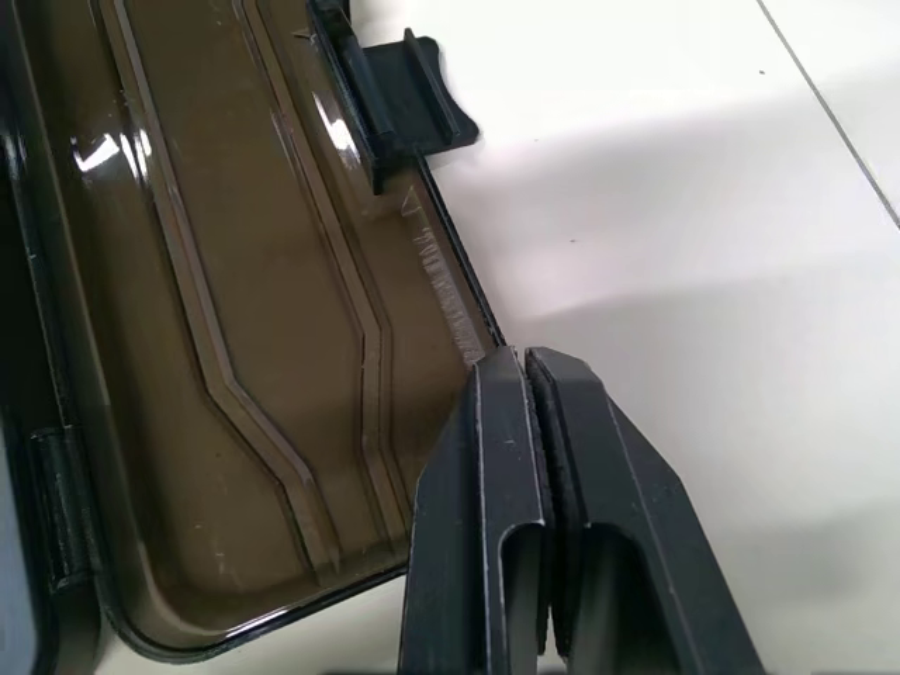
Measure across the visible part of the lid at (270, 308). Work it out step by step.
Real size ≈ 8.3 cm
Endpoints: (45, 336), (477, 284)
Apparent size = √((477 − 45)² + (336 − 284)²) = 435 px
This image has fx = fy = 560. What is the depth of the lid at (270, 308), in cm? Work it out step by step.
Depth = focal length × real size / apparent size = 560 × 8.3 / 435 = 10.7 cm
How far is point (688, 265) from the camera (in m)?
0.135
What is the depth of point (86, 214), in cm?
11.3
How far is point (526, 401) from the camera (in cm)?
7.6
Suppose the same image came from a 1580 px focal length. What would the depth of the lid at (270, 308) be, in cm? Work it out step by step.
Depth = focal length × real size / apparent size = 1580 × 8.3 / 435 = 30.1 cm
